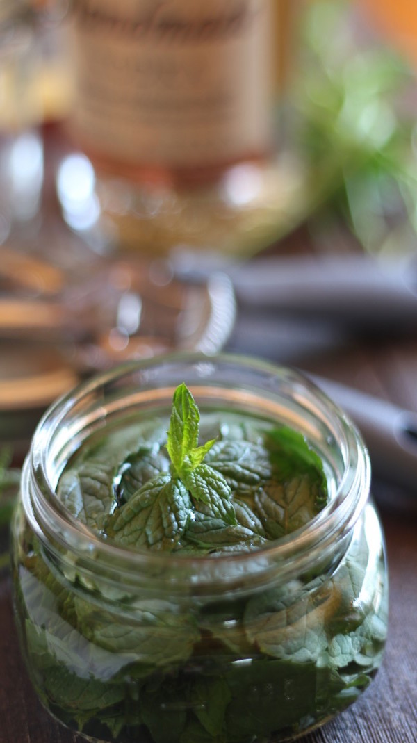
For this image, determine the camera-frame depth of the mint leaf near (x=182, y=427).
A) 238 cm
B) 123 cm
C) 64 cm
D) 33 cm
D
